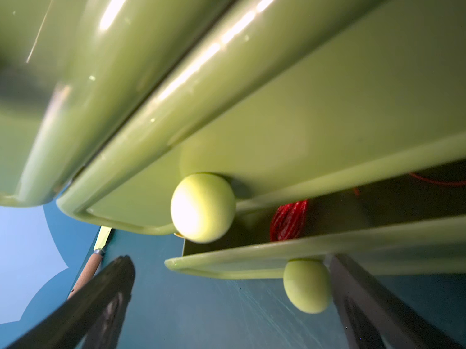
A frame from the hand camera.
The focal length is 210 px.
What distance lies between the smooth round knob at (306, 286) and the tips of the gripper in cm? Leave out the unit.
4
